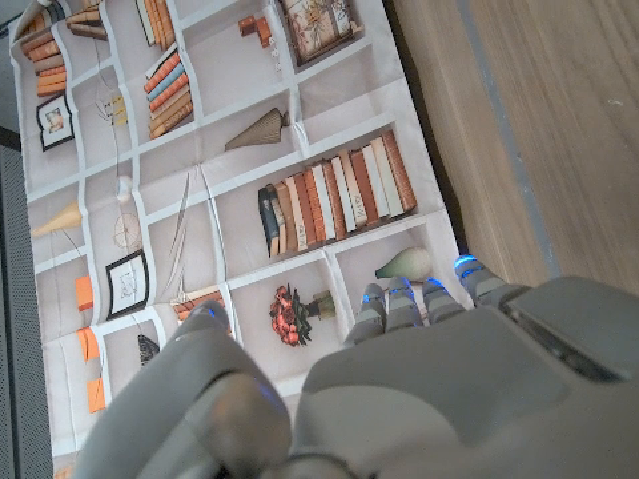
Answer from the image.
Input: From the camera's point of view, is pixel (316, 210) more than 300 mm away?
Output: yes
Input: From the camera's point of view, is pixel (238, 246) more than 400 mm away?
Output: yes
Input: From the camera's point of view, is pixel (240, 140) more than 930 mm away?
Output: no
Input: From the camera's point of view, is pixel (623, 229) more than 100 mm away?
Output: yes
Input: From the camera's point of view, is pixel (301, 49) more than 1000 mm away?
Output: no
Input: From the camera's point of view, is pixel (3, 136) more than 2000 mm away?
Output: no
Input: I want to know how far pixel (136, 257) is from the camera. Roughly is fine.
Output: 589 mm
